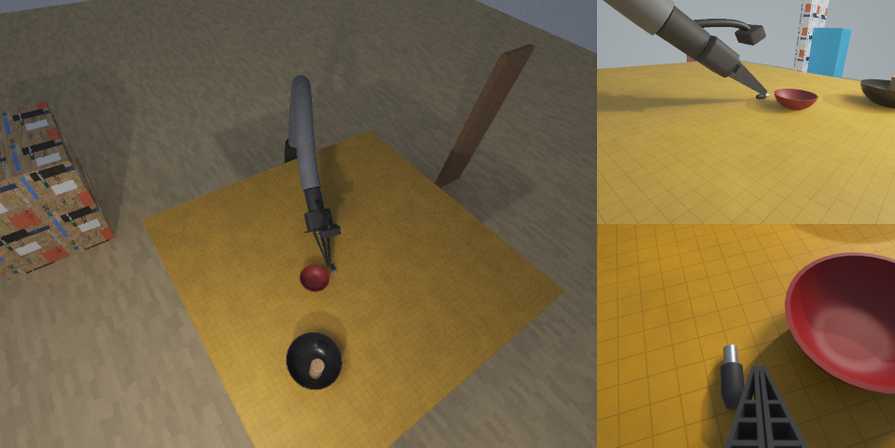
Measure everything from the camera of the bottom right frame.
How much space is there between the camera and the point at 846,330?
0.147 meters

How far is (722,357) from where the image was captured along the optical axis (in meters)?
0.145

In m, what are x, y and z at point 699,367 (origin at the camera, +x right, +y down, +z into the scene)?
(-0.029, 0.020, 0.142)

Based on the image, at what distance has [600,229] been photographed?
8.68 inches

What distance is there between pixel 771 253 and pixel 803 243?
3.2 cm

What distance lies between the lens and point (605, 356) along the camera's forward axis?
14.9cm

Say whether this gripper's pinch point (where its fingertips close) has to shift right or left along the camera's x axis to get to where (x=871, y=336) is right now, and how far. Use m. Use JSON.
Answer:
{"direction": "right", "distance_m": 0.074}

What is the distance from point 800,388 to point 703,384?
58mm

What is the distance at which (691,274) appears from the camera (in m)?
0.184

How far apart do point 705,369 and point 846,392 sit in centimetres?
8.5

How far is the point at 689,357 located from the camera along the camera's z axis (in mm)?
146

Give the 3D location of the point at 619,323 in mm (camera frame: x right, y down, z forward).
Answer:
(-91, -9, 162)

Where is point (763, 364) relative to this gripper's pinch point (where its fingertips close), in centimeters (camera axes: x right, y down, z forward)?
(0.5, -0.3, 2.3)

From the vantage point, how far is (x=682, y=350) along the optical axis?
0.489 feet

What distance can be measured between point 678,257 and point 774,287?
0.089m

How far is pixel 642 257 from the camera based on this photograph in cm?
19.8

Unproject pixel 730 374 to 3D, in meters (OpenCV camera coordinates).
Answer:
(-0.008, 0.021, 0.125)

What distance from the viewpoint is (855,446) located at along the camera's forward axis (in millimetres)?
117

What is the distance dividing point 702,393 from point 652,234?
0.543ft

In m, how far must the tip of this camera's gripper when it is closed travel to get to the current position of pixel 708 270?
0.108

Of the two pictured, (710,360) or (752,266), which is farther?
(752,266)

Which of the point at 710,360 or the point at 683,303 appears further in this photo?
the point at 683,303

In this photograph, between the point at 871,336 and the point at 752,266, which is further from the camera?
the point at 752,266

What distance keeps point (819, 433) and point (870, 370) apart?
1.85 inches
